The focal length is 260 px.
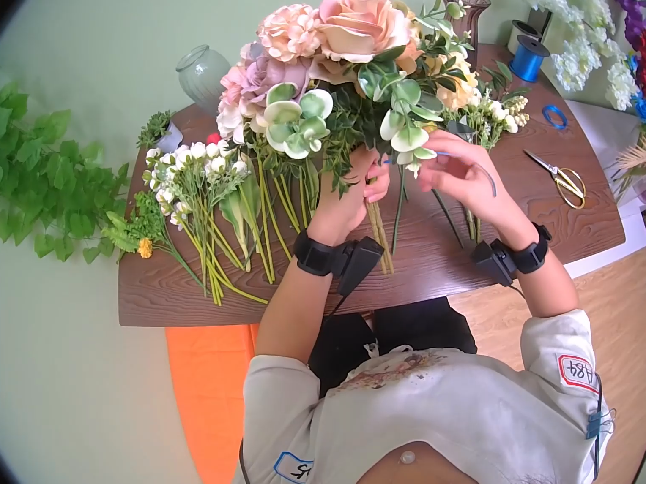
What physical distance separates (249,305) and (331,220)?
0.792ft

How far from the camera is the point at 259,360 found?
29.0cm

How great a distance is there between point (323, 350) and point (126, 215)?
689mm

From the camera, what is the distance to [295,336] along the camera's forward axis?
29.4 cm

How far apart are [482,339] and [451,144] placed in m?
1.098

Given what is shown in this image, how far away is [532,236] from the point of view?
21.1cm

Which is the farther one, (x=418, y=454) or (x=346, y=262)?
(x=346, y=262)

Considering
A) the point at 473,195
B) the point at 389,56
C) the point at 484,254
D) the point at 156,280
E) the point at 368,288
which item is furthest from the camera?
the point at 156,280

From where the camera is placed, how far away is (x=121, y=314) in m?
0.498

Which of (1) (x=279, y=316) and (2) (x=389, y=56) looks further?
(1) (x=279, y=316)

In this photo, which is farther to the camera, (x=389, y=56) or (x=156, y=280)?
(x=156, y=280)

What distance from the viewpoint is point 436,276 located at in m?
0.356

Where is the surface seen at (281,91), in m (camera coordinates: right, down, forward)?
(-0.027, -0.091, 0.138)

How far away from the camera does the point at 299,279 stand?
0.283 metres

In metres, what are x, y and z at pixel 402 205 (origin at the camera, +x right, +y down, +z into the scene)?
(0.125, -0.058, 0.394)

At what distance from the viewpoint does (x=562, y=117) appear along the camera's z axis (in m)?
0.349

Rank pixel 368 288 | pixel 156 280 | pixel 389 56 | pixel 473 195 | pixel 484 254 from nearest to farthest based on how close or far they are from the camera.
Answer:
pixel 389 56 < pixel 473 195 < pixel 484 254 < pixel 368 288 < pixel 156 280

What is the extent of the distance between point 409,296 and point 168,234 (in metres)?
0.486

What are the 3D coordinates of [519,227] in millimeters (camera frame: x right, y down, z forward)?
(196, -16, 208)

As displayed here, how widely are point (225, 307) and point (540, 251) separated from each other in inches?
18.54

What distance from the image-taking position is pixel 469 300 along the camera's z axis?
0.990 meters

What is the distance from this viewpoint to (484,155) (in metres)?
0.196

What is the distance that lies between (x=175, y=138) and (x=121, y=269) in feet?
1.220
